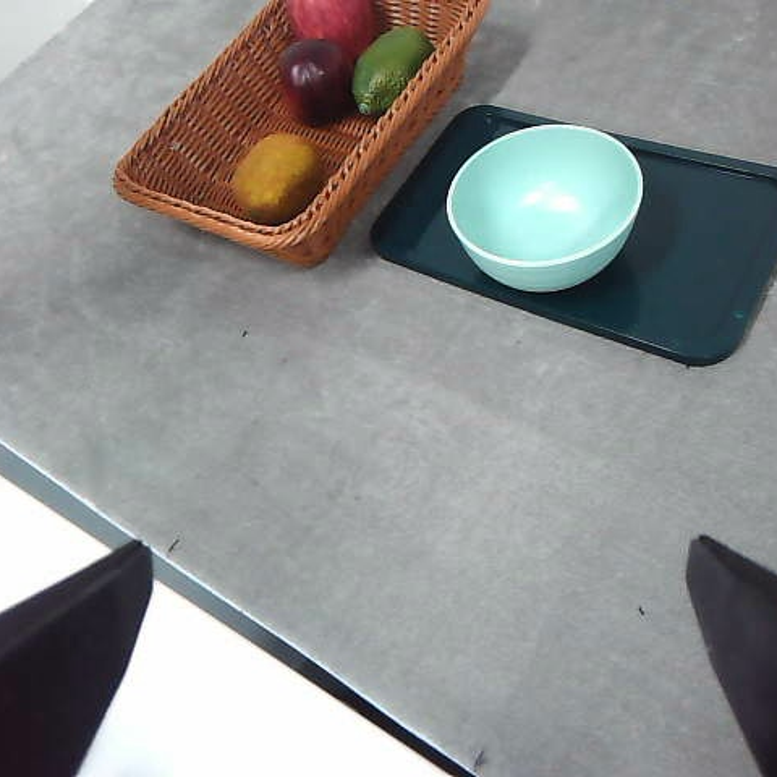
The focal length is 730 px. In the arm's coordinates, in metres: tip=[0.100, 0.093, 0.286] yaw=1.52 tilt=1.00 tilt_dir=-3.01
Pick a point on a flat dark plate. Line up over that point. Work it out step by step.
Flat dark plate: pixel (714, 243)
Spot straight below the gripper: (570, 775)
Error right in the picture: about 0.126 m
Error up in the picture: about 0.300 m
Picture right, in the arm's axes = (cos(yaw), sin(yaw)) = (cos(1.52), sin(1.52)) = (0.051, 0.999)
Picture up, in the arm's axes = (-sin(yaw), cos(yaw)) = (-0.999, 0.051)
Move = error right * picture right + error up * picture up = 0.126 * (0.051, 0.999) + 0.300 * (-0.999, 0.051) = (-0.293, 0.141) m
New position = tip + move = (0.100, 0.093) + (-0.293, 0.141) = (-0.193, 0.234) m
Distance to move = sqrt((-0.293)^2 + 0.141^2) = 0.325 m
Lined up before moving (within 0.02 m)? 0.325 >= 0.02, so no
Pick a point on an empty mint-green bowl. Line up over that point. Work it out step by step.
Empty mint-green bowl: pixel (544, 201)
Spot straight below the gripper: (570, 775)
Error right in the picture: about 0.023 m, ignoring height (the point only appears left of the landing spot because of the viewpoint)
Error up in the picture: about 0.348 m
Picture right, in the arm's axes = (cos(yaw), sin(yaw)) = (cos(1.52), sin(1.52)) = (0.051, 0.999)
Picture up, in the arm's axes = (-sin(yaw), cos(yaw)) = (-0.999, 0.051)
Move = error right * picture right + error up * picture up = 0.023 * (0.051, 0.999) + 0.348 * (-0.999, 0.051) = (-0.346, 0.041) m
New position = tip + move = (0.100, 0.093) + (-0.346, 0.041) = (-0.246, 0.134) m
Distance to move = sqrt((-0.346)^2 + 0.041^2) = 0.348 m
Lined up before moving (within 0.02 m)? 0.348 >= 0.02, so no
